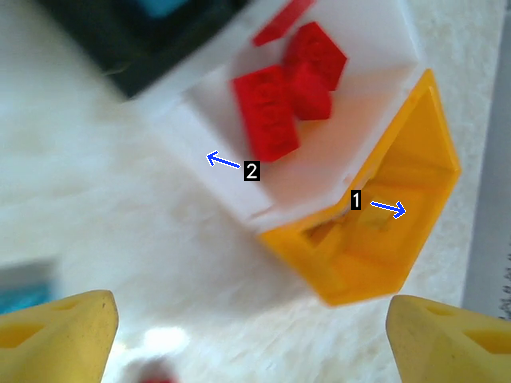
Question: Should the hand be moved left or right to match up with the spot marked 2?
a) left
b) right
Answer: a

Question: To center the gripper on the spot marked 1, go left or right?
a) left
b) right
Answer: b

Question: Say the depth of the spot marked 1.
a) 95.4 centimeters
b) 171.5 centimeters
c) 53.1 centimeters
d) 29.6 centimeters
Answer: d

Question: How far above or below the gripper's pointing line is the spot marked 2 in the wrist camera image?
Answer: up: 0.9 centimeters

